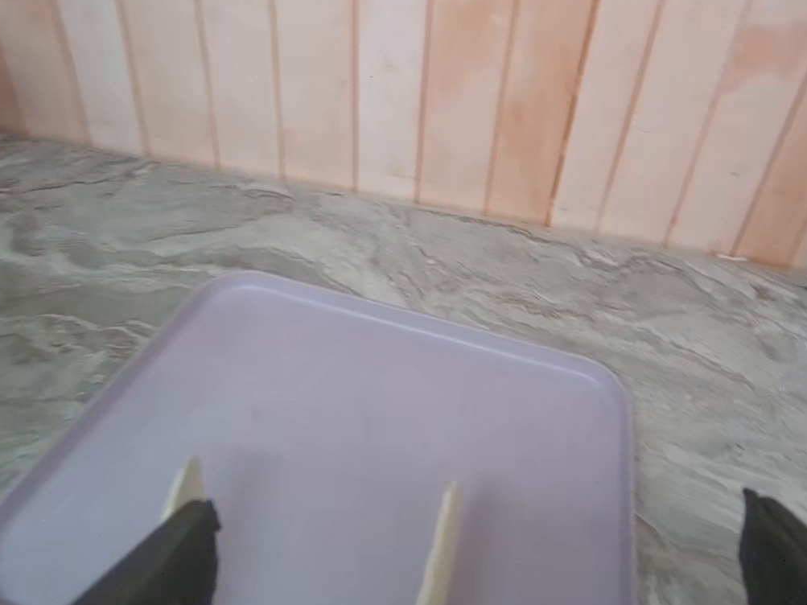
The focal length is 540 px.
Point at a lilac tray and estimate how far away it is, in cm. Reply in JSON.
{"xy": [335, 402], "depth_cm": 34.3}
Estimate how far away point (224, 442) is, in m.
0.32
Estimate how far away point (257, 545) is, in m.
0.27
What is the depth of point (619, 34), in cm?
44.3
